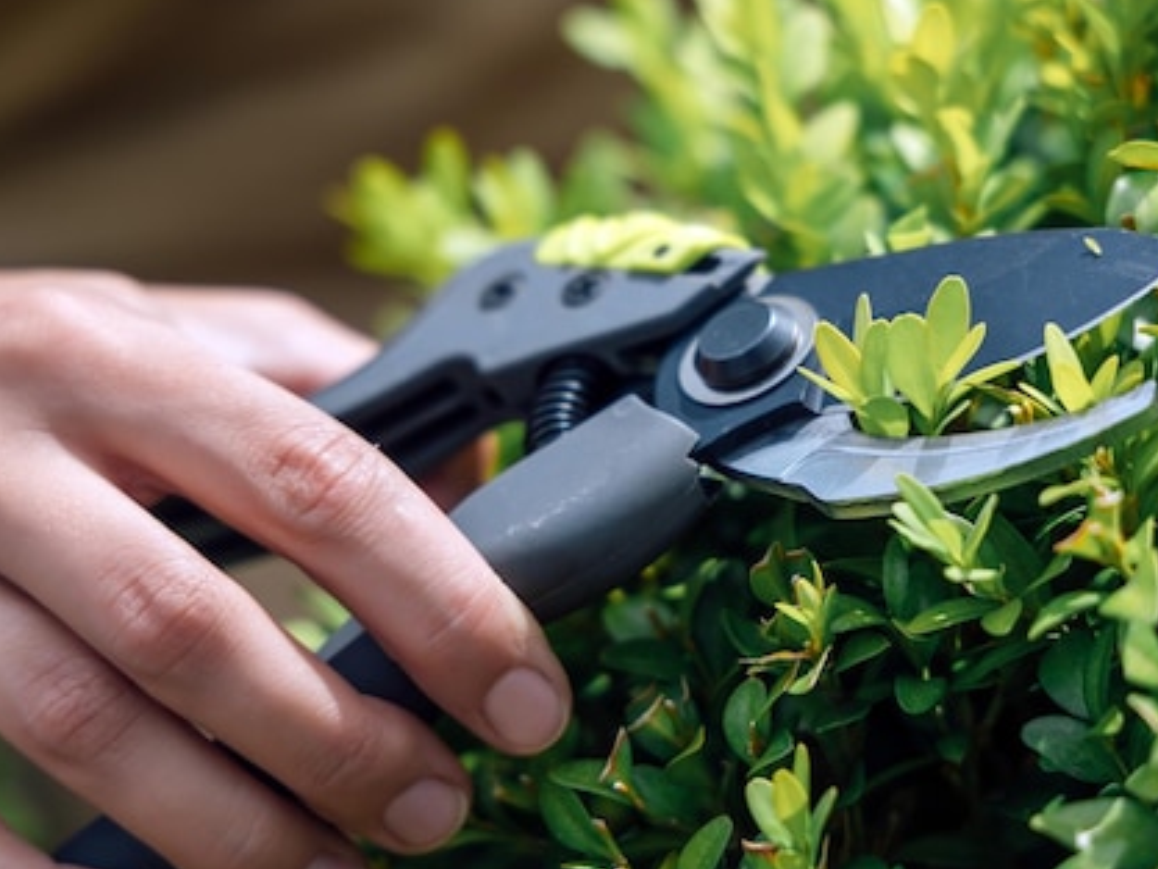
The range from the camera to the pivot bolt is 379mm.
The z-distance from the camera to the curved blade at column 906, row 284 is 379mm.
